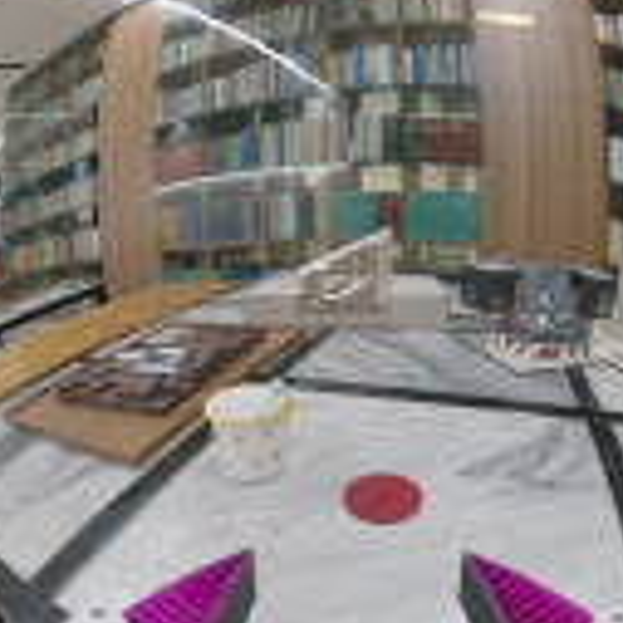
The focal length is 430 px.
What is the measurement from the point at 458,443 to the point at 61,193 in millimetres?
4233

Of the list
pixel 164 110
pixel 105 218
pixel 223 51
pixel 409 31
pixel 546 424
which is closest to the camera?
pixel 546 424

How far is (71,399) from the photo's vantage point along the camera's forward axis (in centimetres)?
71.1

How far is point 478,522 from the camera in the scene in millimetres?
384

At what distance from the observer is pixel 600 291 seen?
75.9cm

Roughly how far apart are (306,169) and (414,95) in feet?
2.645

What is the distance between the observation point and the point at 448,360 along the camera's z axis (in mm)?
855

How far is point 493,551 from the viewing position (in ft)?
1.114

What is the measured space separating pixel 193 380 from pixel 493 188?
82.42 inches

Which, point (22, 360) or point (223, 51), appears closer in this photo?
point (22, 360)

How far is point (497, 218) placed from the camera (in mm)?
2245

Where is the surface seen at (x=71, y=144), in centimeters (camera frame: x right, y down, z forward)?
(-231.0, -171.4, 337.8)

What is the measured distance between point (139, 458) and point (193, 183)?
270.9cm

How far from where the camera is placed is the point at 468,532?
0.373 metres

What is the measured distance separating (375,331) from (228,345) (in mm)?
392

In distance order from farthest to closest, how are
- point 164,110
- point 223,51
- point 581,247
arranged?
point 164,110 > point 223,51 > point 581,247

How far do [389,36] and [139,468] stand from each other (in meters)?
2.758

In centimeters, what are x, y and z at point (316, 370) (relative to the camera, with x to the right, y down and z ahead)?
(0.9, 11.4, 84.3)

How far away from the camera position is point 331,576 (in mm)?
333

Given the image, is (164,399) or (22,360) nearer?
(164,399)

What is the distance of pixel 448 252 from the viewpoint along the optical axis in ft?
7.901

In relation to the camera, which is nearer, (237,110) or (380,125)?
(380,125)

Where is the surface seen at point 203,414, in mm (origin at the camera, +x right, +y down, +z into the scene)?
(-177, 160, 667)
